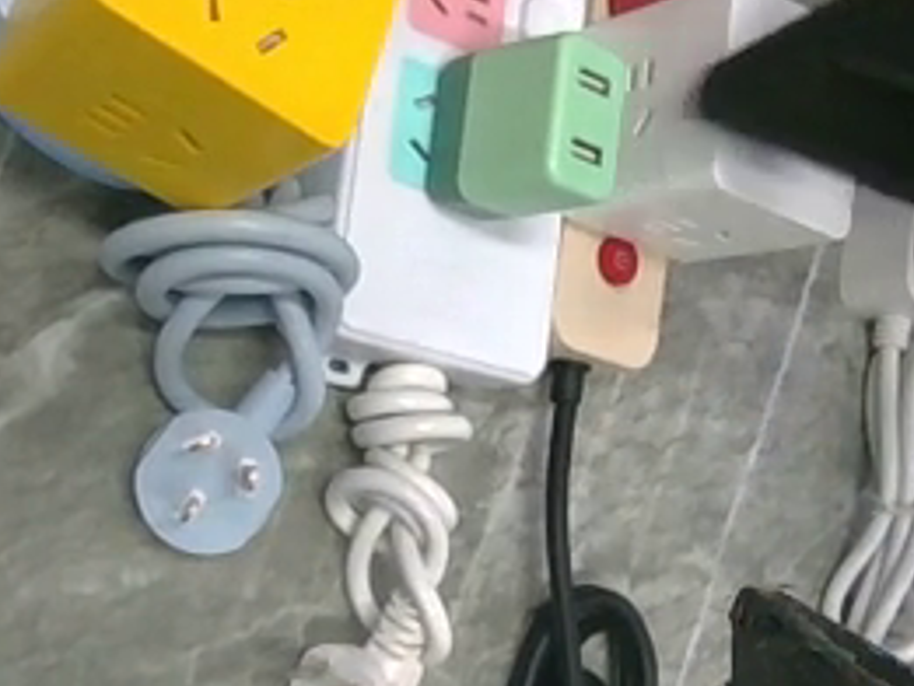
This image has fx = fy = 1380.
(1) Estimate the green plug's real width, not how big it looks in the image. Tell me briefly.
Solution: About 0.049 m, judging by the image.
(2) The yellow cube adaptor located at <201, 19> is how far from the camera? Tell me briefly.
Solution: Somewhere near 0.252 m.
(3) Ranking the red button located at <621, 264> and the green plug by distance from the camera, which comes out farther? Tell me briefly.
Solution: The red button is further.
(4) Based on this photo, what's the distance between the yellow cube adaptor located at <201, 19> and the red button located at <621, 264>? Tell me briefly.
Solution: About 0.195 m apart.
